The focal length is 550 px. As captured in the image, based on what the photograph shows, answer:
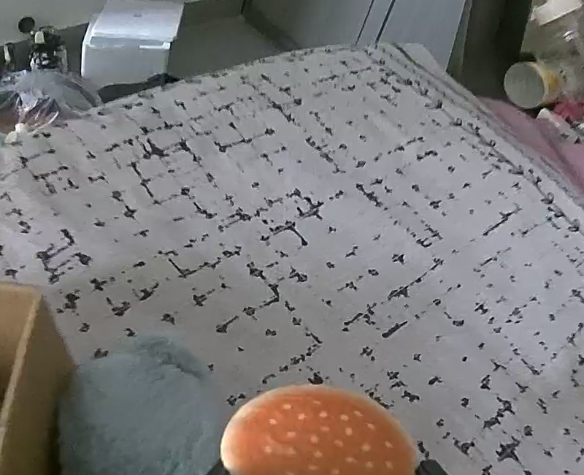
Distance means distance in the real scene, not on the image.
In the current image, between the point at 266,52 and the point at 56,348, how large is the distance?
1.339 metres

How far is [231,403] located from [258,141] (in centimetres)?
20.4

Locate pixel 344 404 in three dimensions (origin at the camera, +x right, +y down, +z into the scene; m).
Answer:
(0.013, 0.040, 0.125)

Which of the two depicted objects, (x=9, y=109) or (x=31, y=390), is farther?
(x=9, y=109)

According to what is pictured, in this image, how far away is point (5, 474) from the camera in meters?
0.142

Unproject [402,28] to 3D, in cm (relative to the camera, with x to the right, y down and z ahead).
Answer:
(23.7, -48.0, 115.0)

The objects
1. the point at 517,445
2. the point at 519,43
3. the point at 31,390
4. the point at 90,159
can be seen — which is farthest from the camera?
the point at 519,43

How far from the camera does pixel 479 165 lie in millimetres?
433

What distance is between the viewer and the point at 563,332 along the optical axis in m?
0.339

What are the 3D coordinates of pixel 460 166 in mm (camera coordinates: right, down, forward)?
(135, -61, 427)

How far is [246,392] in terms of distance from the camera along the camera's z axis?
0.273m

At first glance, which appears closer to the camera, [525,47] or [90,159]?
[90,159]

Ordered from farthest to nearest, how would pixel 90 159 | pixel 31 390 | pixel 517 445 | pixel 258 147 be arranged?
pixel 258 147 → pixel 90 159 → pixel 517 445 → pixel 31 390

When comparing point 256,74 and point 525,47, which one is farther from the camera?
point 525,47

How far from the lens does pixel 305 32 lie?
1.380 meters

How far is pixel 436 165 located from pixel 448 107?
0.308 feet

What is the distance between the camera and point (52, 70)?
3.371 ft

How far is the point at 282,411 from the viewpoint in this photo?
0.122 meters

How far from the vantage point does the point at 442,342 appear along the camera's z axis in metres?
0.317

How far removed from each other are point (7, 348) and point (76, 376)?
0.123ft

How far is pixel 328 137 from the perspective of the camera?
1.372 ft

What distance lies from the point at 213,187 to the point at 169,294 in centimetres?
9.4

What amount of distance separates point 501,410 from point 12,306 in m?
0.262
